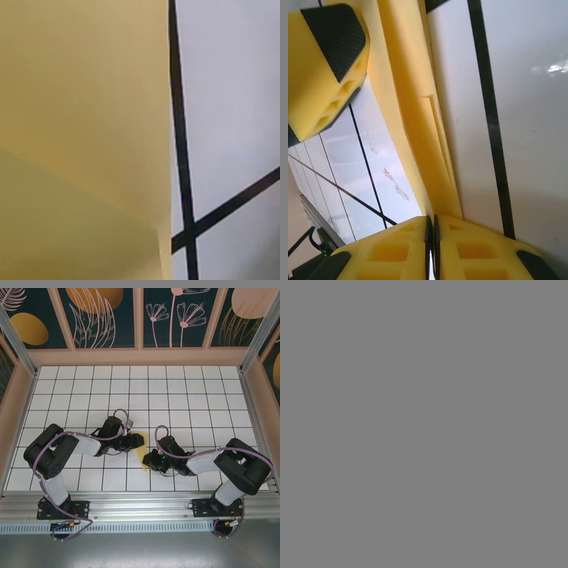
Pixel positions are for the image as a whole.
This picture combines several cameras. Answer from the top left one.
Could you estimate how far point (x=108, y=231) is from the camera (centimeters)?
Approximately 10.4 centimeters.
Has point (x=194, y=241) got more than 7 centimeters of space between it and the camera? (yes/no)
Yes
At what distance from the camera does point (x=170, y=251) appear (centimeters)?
Looks like 12.6 centimeters.
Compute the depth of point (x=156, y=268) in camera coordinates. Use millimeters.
I'd estimate 116 millimeters.
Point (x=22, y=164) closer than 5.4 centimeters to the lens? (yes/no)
No
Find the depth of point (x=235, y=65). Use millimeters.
139 millimeters.
